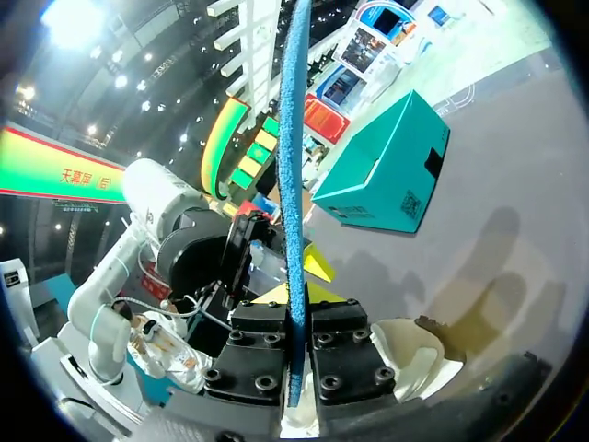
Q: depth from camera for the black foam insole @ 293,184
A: 0.07 m
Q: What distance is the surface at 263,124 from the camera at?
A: 7.26 m
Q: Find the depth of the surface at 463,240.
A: 0.20 m
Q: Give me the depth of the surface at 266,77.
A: 6.76 m
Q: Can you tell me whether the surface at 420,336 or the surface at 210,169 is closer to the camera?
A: The surface at 420,336
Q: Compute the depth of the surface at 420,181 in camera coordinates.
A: 0.32 m
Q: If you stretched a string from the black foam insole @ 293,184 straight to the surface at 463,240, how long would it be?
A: 0.28 m
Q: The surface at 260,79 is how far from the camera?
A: 6.62 m
